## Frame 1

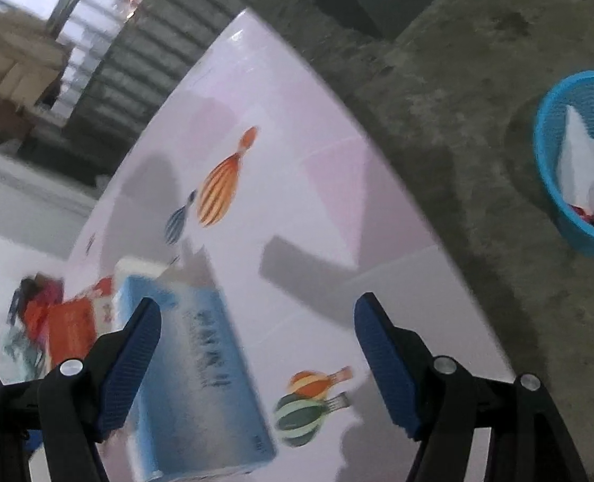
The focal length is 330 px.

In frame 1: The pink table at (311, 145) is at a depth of 22.7 centimeters.
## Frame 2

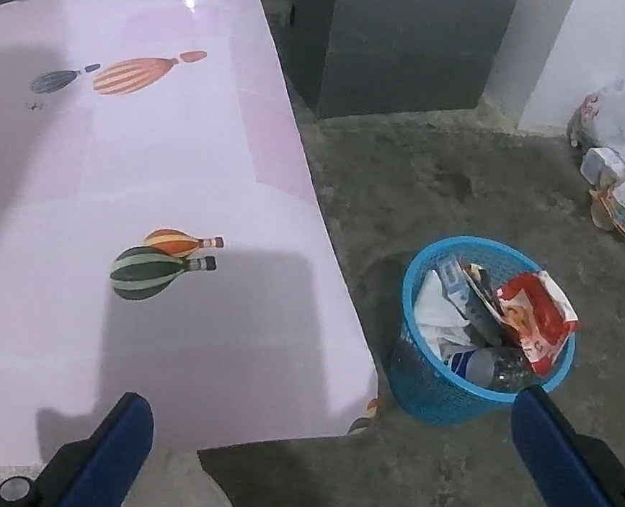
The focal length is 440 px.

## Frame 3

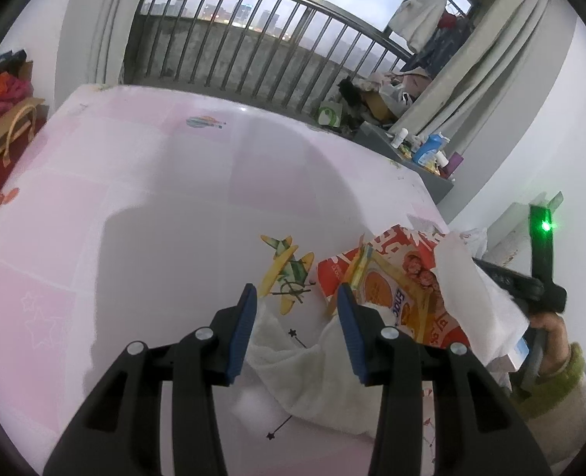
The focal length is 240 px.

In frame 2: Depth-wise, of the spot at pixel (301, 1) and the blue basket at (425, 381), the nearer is the blue basket at (425, 381).
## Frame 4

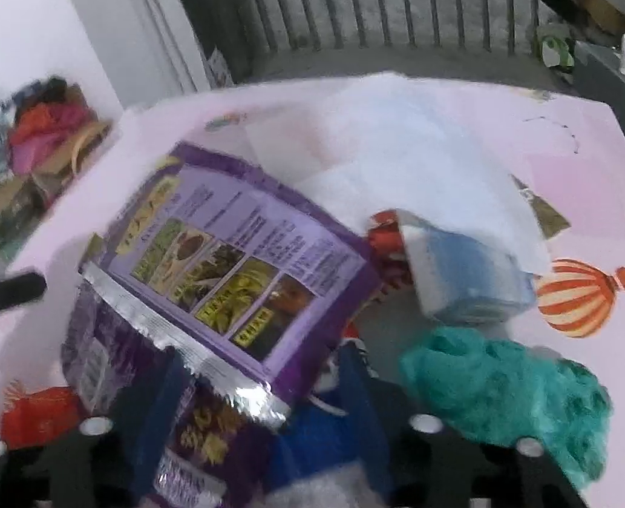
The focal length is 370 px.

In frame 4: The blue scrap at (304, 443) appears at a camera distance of 12.4 centimeters.
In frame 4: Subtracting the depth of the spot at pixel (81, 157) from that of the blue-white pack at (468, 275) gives -82.3 centimeters.
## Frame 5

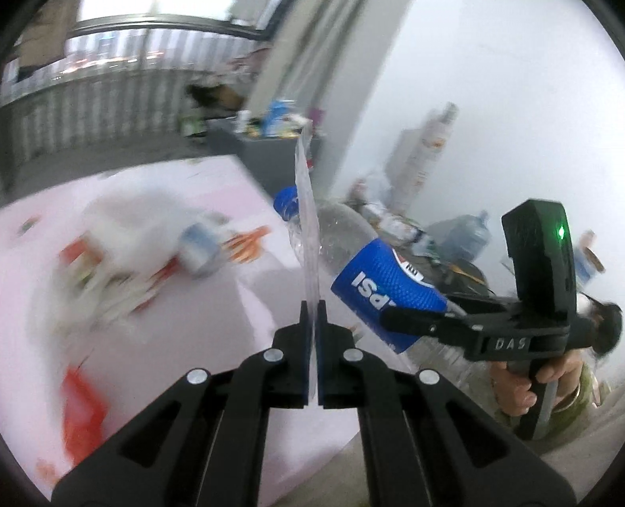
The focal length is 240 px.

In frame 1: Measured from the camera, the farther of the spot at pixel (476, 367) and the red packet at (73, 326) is the red packet at (73, 326).
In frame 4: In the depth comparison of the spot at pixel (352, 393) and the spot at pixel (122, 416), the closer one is the spot at pixel (122, 416).
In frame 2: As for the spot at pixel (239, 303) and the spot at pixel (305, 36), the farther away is the spot at pixel (305, 36).
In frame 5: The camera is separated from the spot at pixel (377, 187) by 164.1 centimeters.
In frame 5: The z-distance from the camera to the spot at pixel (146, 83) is 130.7 centimeters.
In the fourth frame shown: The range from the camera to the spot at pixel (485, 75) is 160.0 centimeters.
